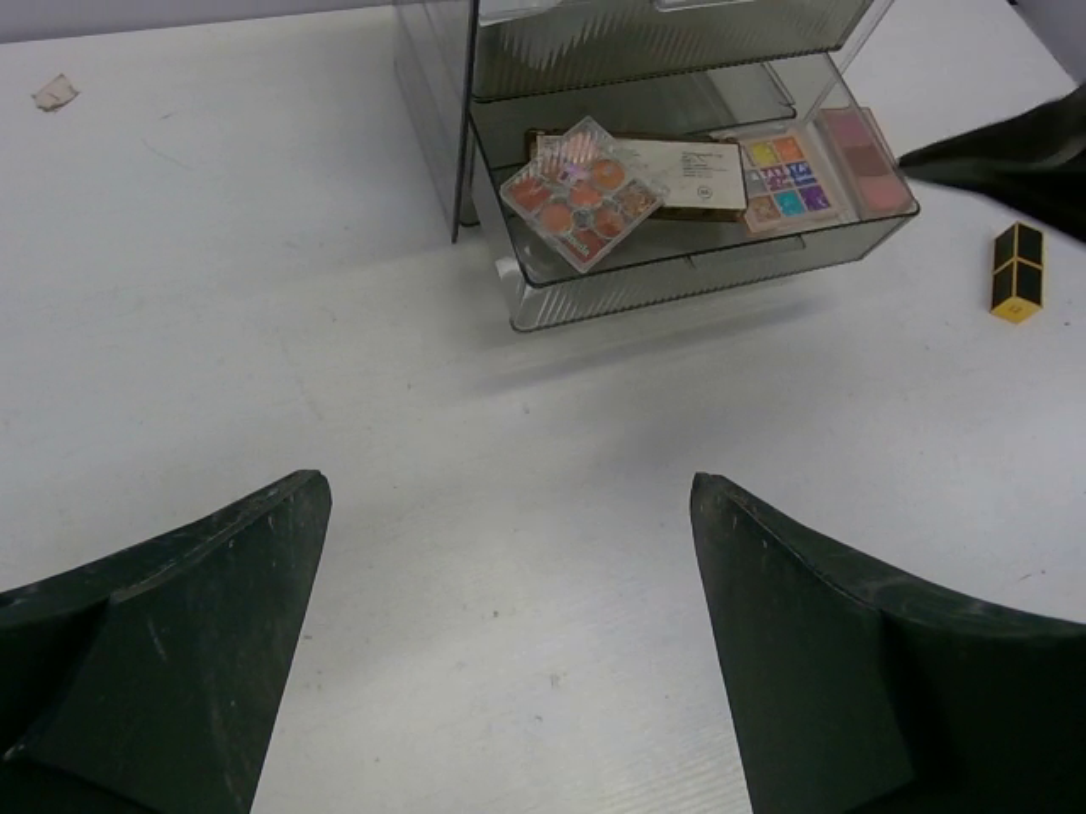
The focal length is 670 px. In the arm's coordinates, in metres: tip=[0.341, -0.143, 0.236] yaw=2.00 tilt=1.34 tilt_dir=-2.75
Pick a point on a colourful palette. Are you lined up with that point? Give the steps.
Colourful palette: pixel (786, 190)
Where the gripper would land if lowered vertically: (449, 629)
Gap right in the image ≈ 0.188 m
Gap up in the image ≈ 0.258 m
Image right, in the arm's axes = (cos(yaw), sin(yaw)) = (cos(2.00), sin(2.00)) = (-0.416, 0.909)
Image up, in the arm's axes = (-sin(yaw), cos(yaw)) = (-0.909, -0.416)
Move = gap right * image right + gap up * image up = 0.188 * (-0.416, 0.909) + 0.258 * (-0.909, -0.416) = (-0.313, 0.064) m
Target = tip + move = (0.341, -0.143) + (-0.313, 0.064) = (0.028, -0.079) m
Distance to move = sqrt((-0.313)^2 + 0.064^2) = 0.319 m
Lined up (within 0.02 m)? 0.319 >= 0.02, so no
